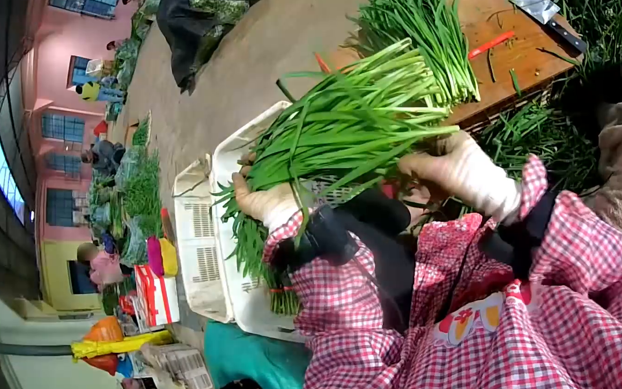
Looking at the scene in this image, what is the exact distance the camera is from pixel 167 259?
2085 mm

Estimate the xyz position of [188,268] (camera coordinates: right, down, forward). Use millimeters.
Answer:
(-606, 360, 1262)

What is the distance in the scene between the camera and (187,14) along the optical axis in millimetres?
1376

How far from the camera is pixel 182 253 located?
4.075 ft

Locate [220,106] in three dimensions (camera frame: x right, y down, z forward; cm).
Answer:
(-60.9, -56.0, 173.7)

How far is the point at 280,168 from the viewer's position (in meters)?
0.362

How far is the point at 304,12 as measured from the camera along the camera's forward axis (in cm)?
122.3

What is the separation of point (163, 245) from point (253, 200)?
2.056m

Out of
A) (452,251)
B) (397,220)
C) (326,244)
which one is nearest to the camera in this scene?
(326,244)

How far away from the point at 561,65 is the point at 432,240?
444 mm

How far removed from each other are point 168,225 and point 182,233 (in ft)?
3.532

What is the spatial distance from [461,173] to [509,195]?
57 millimetres

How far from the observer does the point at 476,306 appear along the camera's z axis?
0.260m

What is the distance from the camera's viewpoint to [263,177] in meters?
0.373

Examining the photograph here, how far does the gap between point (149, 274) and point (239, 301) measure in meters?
1.515

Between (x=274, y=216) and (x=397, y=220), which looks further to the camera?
(x=397, y=220)

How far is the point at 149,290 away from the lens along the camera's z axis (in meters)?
1.907

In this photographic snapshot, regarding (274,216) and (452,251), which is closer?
(274,216)

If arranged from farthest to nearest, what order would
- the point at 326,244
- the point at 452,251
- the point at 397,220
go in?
the point at 397,220
the point at 452,251
the point at 326,244

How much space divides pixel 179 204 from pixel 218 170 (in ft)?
1.496

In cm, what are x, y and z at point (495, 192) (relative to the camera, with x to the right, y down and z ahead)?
(18.3, 0.0, 24.0)

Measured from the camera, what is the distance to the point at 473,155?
0.259m
